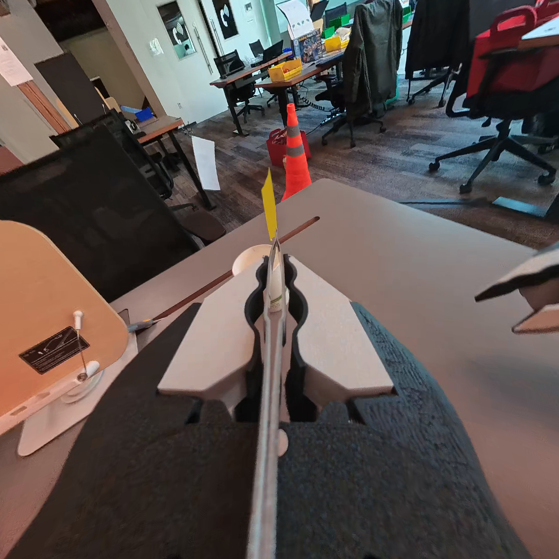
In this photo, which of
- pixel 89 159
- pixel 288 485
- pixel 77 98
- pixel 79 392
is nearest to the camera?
pixel 288 485

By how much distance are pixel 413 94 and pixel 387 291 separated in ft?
11.37

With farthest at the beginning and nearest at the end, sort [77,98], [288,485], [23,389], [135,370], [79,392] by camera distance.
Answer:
[77,98] → [79,392] → [23,389] → [135,370] → [288,485]

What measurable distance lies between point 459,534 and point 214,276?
0.58m

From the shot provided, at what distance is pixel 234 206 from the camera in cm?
234.3

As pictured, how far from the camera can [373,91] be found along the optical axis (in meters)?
2.16

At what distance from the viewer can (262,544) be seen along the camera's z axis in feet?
0.12

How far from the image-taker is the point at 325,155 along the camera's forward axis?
2.55 meters

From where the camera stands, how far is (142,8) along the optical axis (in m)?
4.55

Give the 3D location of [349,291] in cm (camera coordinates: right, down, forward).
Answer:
(13.2, 2.3, 44.2)

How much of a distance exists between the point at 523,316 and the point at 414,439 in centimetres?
42.0

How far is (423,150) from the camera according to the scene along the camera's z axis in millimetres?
2037

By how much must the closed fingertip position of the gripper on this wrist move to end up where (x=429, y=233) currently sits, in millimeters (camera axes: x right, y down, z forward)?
(309, -79, 330)

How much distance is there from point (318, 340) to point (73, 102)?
2.96 meters

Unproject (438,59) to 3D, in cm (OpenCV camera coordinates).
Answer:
(155.0, -214.6, 228.8)

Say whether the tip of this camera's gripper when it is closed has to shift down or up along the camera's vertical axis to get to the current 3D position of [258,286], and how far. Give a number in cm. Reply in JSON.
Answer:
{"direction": "down", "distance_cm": 1.8}

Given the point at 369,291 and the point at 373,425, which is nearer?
the point at 373,425

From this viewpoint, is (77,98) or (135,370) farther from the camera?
(77,98)

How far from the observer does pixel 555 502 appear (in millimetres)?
220

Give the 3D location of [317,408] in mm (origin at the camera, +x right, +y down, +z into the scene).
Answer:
(53, 180, 327)

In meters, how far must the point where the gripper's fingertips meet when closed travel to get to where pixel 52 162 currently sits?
0.94

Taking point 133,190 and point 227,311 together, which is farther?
point 133,190

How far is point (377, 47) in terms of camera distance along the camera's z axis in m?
1.95

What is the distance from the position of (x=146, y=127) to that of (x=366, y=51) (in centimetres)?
198.5

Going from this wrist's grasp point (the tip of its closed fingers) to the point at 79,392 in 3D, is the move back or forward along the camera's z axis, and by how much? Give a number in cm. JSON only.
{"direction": "forward", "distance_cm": 29.1}

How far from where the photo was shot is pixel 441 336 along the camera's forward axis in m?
0.34

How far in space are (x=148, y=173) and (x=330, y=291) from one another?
2.28 meters
